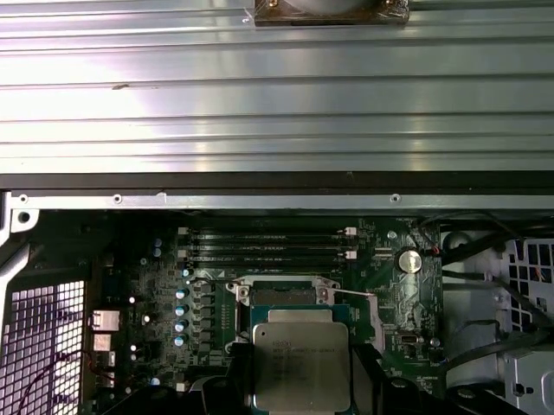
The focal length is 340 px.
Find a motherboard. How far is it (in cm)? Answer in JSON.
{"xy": [193, 284], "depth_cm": 31.5}
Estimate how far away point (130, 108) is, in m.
0.361
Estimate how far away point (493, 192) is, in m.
0.164
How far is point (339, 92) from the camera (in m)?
0.352
